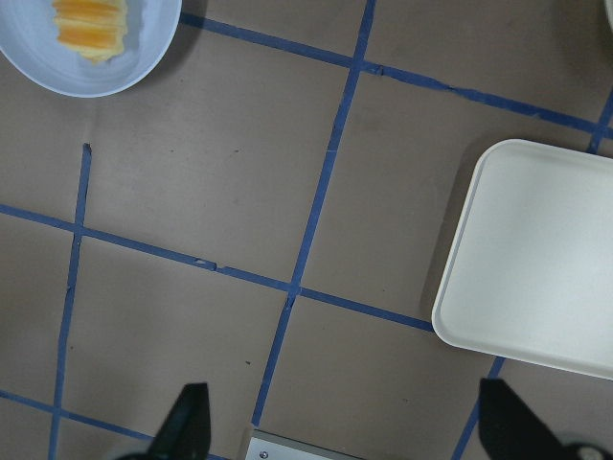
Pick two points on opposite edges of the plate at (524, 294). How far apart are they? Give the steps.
True size ≈ 22.1 cm
Edges: (519, 359), (563, 150)
Apparent size = √((563 − 519)² + (359 − 150)²) = 214 px
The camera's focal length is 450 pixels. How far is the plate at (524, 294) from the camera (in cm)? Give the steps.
Distance = focal length × true size ÷ apparent size = 450 × 22.1 ÷ 214 = 46.5 cm
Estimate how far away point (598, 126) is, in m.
0.41
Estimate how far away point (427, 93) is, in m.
0.42
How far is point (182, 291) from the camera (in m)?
0.49
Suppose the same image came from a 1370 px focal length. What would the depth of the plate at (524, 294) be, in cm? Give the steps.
Distance = focal length × true size ÷ apparent size = 1370 × 22.1 ÷ 214 = 141.5 cm
